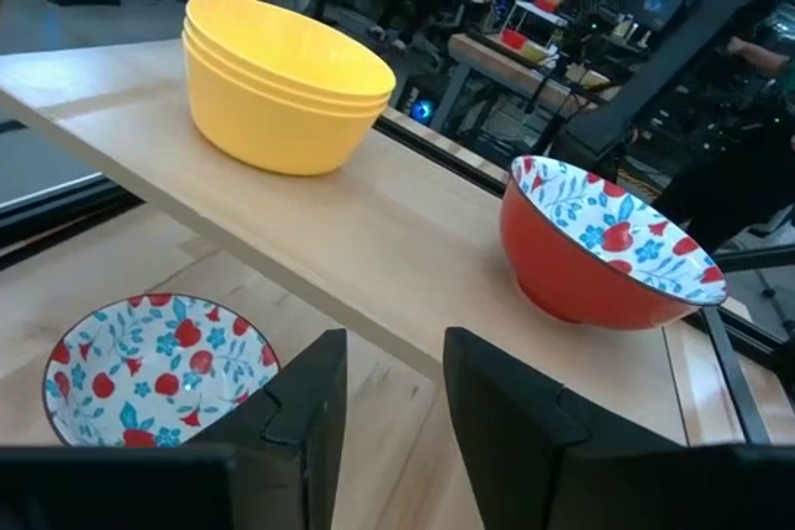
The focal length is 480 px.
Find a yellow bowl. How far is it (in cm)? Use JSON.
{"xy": [289, 139], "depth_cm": 24.4}
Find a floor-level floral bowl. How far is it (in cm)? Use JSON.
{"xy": [162, 359], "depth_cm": 30.4}
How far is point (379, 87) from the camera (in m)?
0.282
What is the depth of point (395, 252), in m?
0.248
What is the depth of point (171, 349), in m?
0.306
